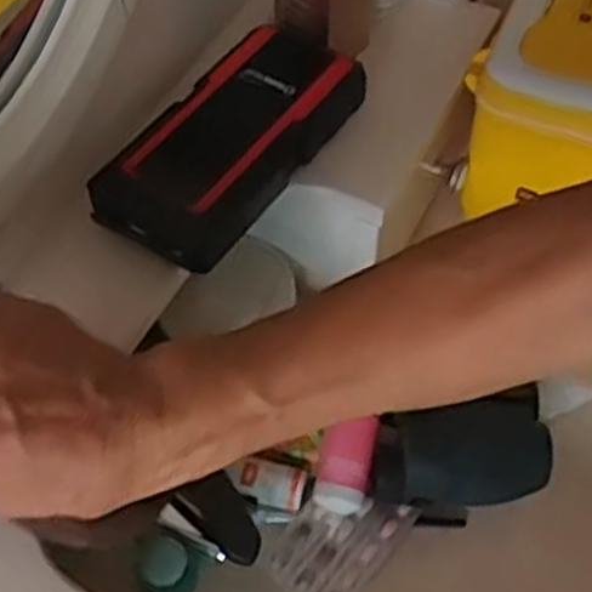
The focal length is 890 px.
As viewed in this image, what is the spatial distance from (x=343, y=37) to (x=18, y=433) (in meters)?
0.35

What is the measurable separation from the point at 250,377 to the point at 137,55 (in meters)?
0.24

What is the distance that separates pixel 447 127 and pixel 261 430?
33.9cm

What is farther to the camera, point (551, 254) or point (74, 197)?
point (74, 197)

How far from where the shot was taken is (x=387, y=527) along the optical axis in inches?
21.41

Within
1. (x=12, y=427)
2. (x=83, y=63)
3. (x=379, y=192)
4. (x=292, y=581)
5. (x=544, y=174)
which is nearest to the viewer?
(x=12, y=427)

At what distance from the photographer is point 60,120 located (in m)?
0.47

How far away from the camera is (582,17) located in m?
0.58

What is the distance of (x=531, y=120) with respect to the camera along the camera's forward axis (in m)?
0.56

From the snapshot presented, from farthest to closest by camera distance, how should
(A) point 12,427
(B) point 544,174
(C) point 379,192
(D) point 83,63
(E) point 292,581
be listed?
(C) point 379,192 > (B) point 544,174 > (E) point 292,581 > (D) point 83,63 > (A) point 12,427

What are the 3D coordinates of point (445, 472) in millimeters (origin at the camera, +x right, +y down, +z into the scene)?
(86, 101, 528)

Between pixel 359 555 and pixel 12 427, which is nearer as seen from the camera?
pixel 12 427

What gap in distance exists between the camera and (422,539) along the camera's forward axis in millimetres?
552

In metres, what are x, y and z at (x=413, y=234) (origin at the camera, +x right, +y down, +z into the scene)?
(0.087, -0.046, 0.672)

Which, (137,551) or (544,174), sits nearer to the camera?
(137,551)

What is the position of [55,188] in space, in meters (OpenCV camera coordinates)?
(-0.134, -0.060, 0.484)

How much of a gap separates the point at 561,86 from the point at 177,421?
0.34m

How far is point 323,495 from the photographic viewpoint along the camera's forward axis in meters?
0.53

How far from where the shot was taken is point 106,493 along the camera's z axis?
0.34m

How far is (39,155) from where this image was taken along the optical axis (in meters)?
0.47

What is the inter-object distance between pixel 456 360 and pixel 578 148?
0.27 meters

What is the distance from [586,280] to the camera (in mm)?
337

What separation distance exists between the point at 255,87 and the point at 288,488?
0.24 m
